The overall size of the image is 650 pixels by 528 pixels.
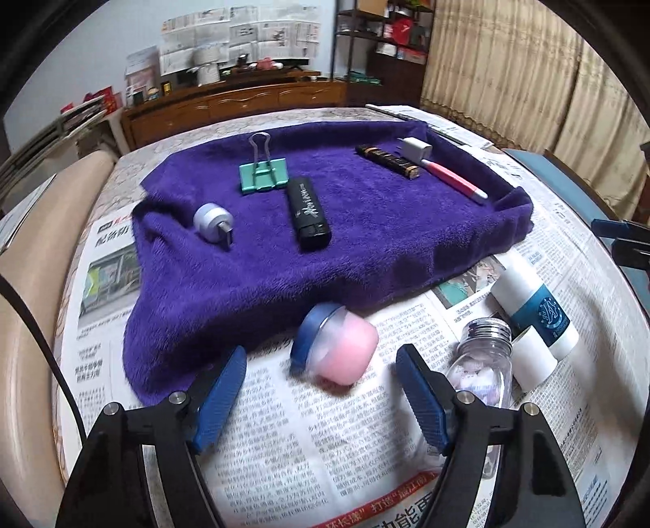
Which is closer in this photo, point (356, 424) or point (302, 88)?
point (356, 424)

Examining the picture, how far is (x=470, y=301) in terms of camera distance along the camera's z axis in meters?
0.15

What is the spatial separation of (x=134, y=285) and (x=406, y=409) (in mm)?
192

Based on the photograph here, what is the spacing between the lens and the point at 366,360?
0.351 feet

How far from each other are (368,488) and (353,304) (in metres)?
0.09

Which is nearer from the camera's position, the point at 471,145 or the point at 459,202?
the point at 459,202

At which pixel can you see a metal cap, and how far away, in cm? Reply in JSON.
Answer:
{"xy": [489, 329], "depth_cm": 10.4}

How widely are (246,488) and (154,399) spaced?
0.201 ft

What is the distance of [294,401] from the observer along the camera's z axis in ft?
0.36

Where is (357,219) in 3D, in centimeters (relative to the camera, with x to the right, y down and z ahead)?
(2.8, -4.9, 18.7)

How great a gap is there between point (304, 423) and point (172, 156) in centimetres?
25.1

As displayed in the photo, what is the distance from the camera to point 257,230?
0.571 feet

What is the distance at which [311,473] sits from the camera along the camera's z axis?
8.8cm

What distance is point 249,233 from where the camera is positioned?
17.2 cm

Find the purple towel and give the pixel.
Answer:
[365,243]

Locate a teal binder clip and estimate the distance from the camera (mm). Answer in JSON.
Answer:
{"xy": [263, 177], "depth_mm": 203}

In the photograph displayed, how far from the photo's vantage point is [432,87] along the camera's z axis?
1.92m

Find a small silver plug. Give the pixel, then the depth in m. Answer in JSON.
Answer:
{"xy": [213, 221], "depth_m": 0.151}

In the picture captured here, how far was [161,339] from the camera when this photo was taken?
0.09m

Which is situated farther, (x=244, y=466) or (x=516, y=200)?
(x=516, y=200)

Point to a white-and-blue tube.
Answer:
[536, 313]

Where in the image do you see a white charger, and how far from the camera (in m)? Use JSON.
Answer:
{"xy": [415, 150], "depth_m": 0.251}

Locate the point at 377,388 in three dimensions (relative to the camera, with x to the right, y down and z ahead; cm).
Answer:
(2.8, 5.3, 11.5)
